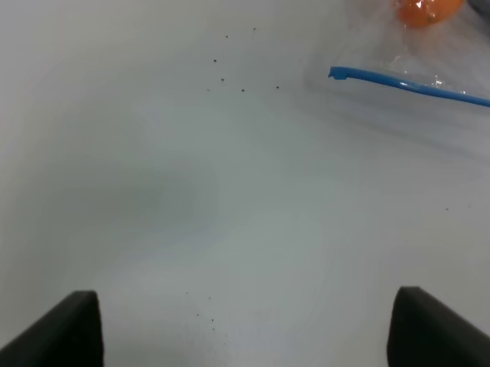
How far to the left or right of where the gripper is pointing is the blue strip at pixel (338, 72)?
Just about 4.1 in to the right.
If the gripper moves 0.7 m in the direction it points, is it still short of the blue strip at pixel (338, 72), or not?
no
